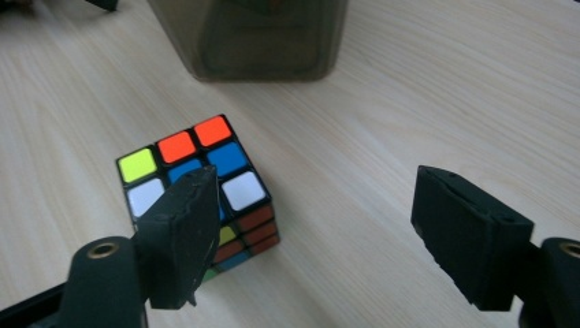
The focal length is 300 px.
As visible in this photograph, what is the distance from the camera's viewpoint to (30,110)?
23.9 cm

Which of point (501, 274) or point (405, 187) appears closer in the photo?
point (501, 274)

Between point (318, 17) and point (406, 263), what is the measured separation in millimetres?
154

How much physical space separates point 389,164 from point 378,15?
167 millimetres

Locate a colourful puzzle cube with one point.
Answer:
(199, 164)

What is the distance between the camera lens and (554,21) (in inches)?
10.31

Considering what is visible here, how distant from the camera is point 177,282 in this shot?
0.07 metres

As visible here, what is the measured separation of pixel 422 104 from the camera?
220 millimetres

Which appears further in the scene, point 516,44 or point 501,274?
point 516,44

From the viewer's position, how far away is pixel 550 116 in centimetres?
20.7

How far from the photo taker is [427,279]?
15.6 cm

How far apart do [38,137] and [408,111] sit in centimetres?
27.7

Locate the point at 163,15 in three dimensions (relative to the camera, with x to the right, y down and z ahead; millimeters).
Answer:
(-80, -94, 187)

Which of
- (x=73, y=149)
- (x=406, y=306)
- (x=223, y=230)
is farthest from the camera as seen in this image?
(x=73, y=149)

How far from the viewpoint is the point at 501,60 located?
0.24 meters

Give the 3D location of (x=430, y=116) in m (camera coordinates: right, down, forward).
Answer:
(0.101, -0.034, 0.213)

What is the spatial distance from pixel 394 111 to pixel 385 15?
0.12 m

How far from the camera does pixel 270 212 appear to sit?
13.1 centimetres
